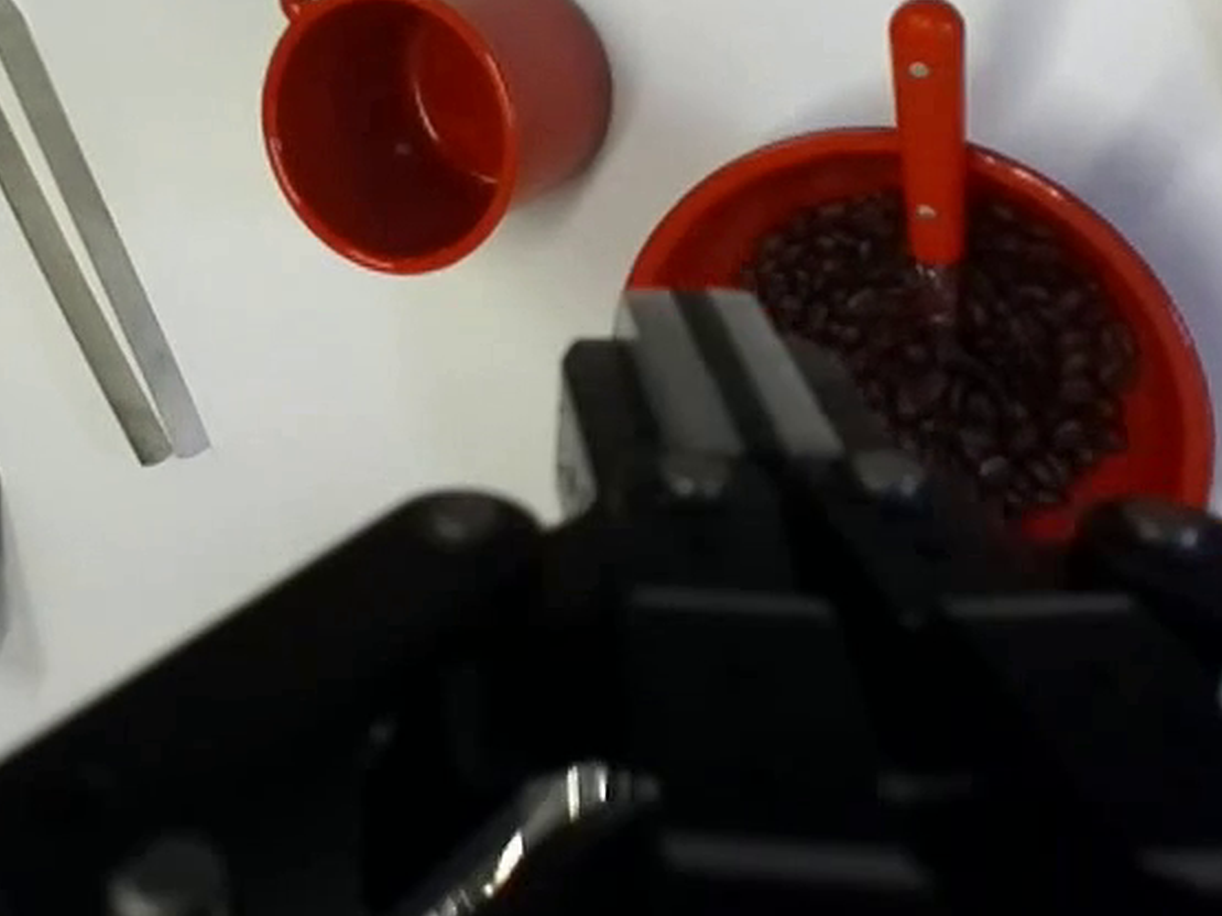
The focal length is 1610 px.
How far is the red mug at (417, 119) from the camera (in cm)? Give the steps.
Physical size ≈ 11.2 cm
Opposite edges: (262, 109), (604, 131)
Size in pixels = sqrt((604 - 262)^2 + (131 - 109)^2) = 343 px
Distance = focal length * physical size / size in pixels = 1610 * 11.2 / 343 = 52.6 cm
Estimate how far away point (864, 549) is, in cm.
12.0
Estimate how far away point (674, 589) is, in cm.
11.0
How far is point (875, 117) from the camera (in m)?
0.494
